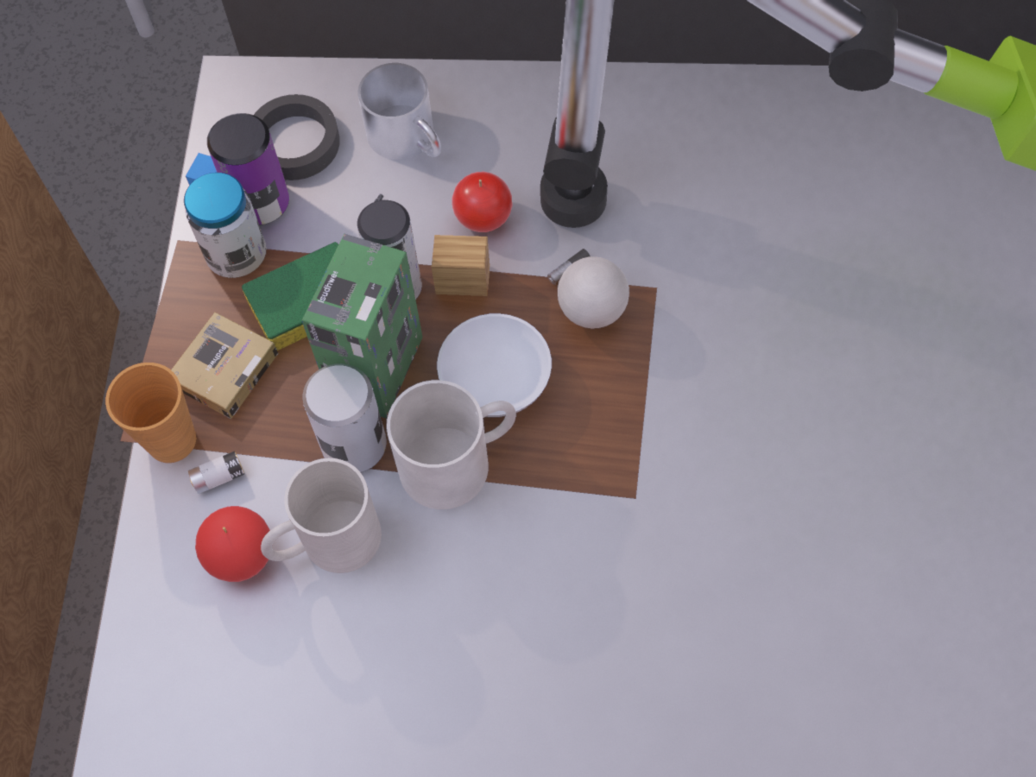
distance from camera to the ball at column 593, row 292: 1.38 metres
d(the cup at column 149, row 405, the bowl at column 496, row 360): 0.36 metres
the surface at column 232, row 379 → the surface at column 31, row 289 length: 0.61 metres
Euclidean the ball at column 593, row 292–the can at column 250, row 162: 0.38 metres
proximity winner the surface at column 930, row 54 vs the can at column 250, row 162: the surface at column 930, row 54
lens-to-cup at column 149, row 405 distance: 1.37 metres
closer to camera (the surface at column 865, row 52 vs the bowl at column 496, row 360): the surface at column 865, row 52
